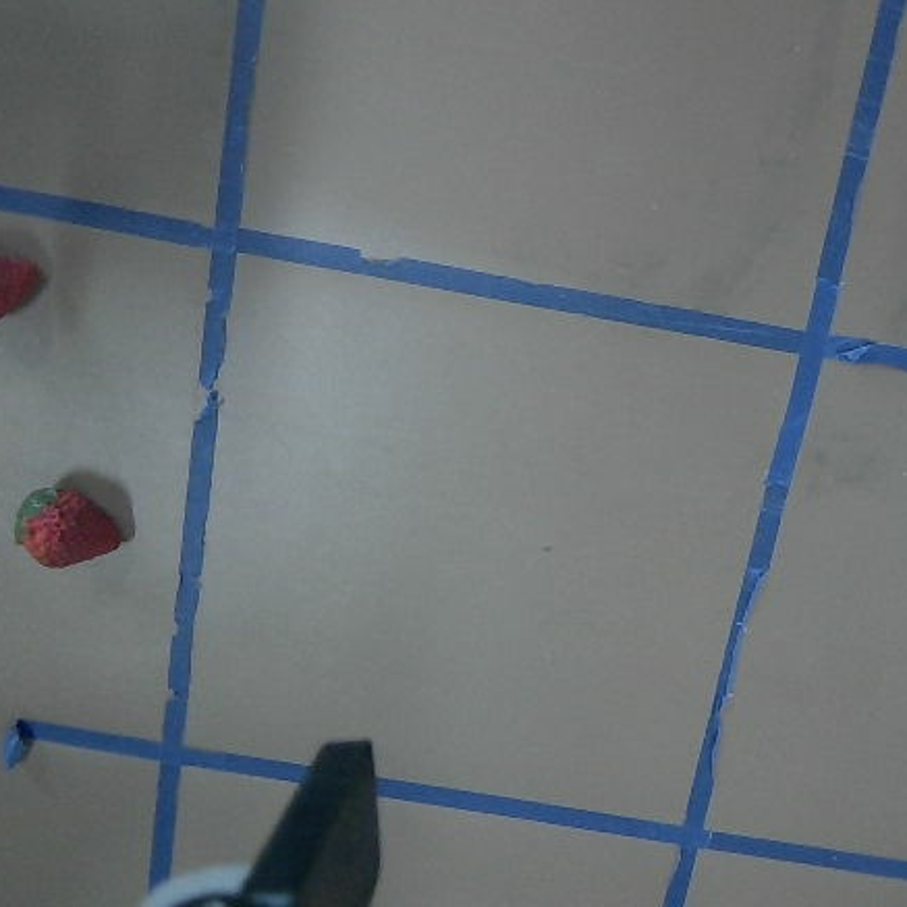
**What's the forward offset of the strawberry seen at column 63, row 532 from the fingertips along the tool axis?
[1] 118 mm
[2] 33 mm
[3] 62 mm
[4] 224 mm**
4

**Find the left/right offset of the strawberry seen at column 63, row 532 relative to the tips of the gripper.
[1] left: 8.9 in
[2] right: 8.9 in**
1

